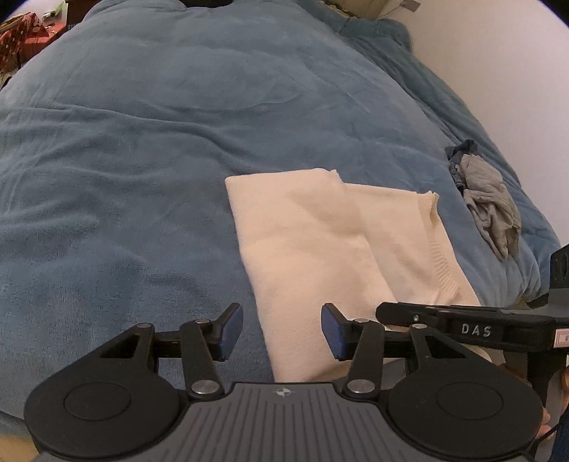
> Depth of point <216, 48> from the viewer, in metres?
About 0.436 metres.
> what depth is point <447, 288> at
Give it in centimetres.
About 29.1 centimetres.
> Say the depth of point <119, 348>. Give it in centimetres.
About 7.6 centimetres.
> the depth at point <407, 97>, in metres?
About 0.560 metres.
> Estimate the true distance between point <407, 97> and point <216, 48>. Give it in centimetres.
About 48.3 centimetres.
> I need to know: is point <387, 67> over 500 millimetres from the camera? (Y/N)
Y.
